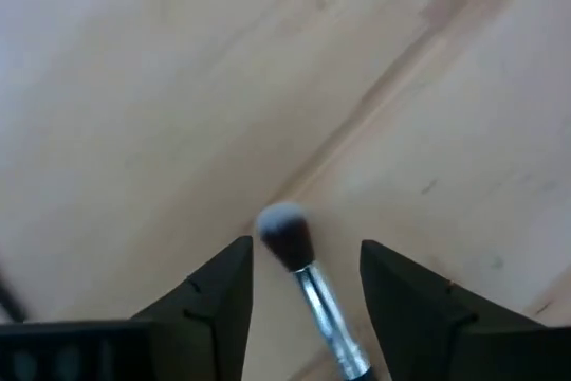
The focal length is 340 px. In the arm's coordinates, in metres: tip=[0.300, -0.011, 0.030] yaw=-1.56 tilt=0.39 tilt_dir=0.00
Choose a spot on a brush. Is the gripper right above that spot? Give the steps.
Brush: at (282, 229)
Spot straight below the gripper: (306, 245)
Offset right in the image ≈ -0.009 m
Offset up in the image ≈ 0.007 m
Image right, in the arm's axes = (cos(yaw), sin(yaw)) = (cos(-1.56), sin(-1.56)) = (0.011, -1.000)
Image up, in the arm's axes = (-sin(yaw), cos(yaw)) = (1.000, 0.011)
Move = offset right · image right + offset up · image up = -0.009 · (0.011, -1.000) + 0.007 · (1.000, 0.011) = (0.007, 0.009) m
New position = tip + move = (0.300, -0.011) + (0.007, 0.009) = (0.307, -0.002) m
Length of the move = √(0.007² + 0.009²) = 0.011 m
Lined up (within 0.02 m)? 0.011 < 0.02, so yes
